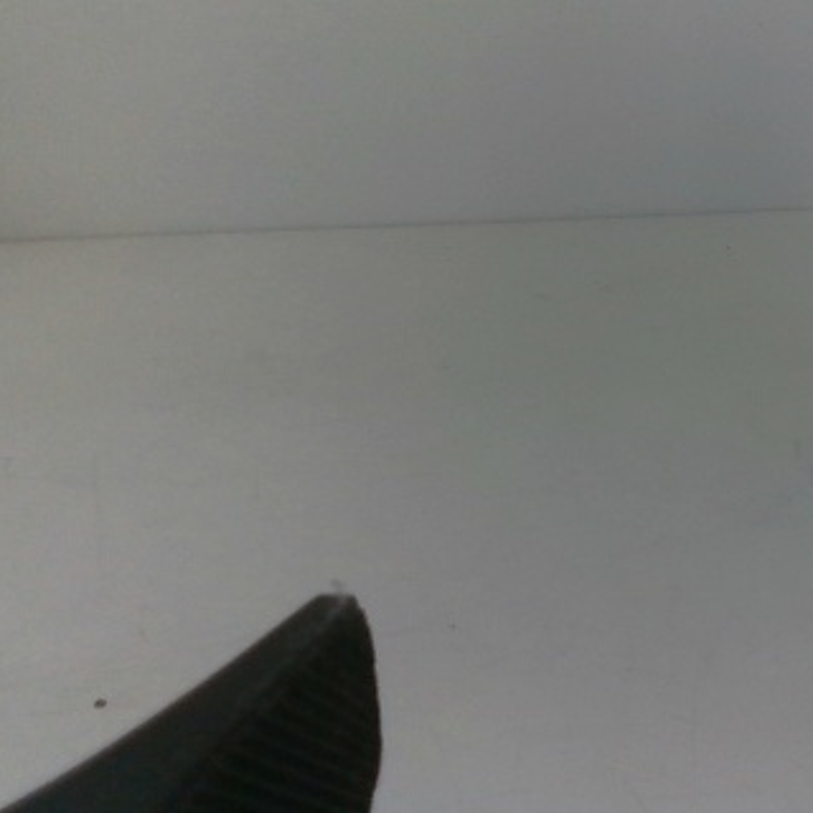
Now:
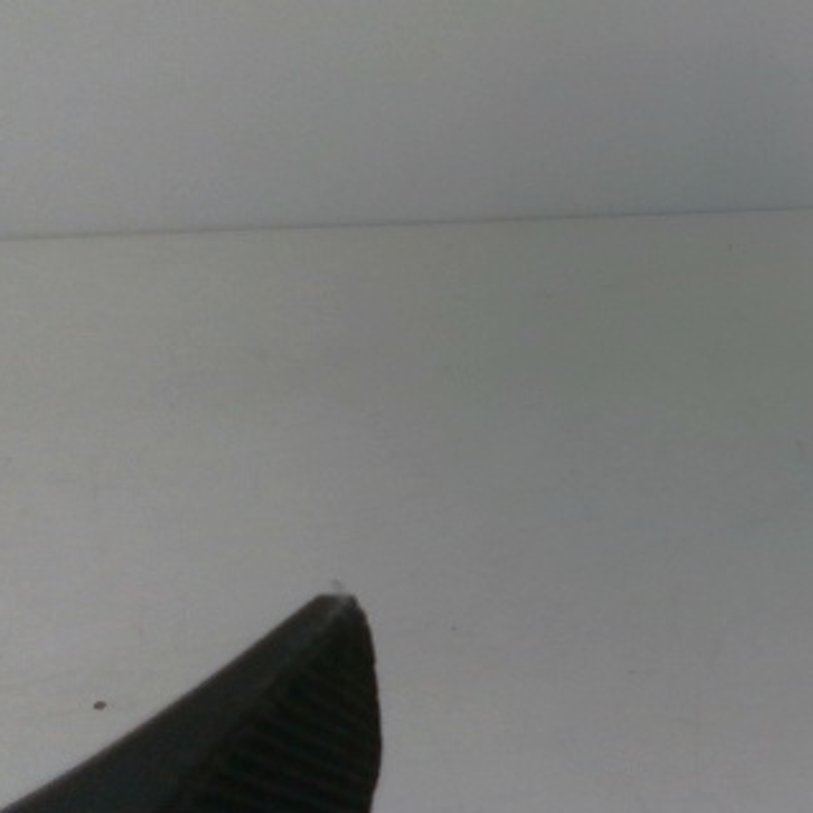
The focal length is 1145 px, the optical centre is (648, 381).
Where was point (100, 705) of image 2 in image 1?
[100, 703]
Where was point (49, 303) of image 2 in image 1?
[48, 305]
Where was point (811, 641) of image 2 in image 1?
[808, 640]
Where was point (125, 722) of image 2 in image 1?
[125, 722]
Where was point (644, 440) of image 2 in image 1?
[641, 441]
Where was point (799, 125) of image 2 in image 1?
[795, 127]
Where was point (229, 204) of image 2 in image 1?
[228, 206]
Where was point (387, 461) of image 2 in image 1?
[385, 461]
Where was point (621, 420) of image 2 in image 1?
[618, 420]
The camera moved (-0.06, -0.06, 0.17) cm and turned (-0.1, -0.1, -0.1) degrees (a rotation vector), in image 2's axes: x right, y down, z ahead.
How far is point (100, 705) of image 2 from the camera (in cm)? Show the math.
Same point in image 1: (100, 703)
Lens distortion: small
With the camera's turn undone = (100, 703) rotated by (0.1, 0.1, 0.1) degrees = (102, 700)
Shift in y = 700 - 705 = -5 px, too small to triangulate
Depth ~ 34.0 cm
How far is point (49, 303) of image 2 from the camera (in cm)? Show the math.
Same point in image 1: (48, 305)
Lens distortion: small
With the camera's turn undone = (48, 305) rotated by (0.1, 0.1, 0.1) degrees = (51, 302)
Shift in x = 51 - 49 = 2 px, too small to triangulate
Depth ~ 57.0 cm
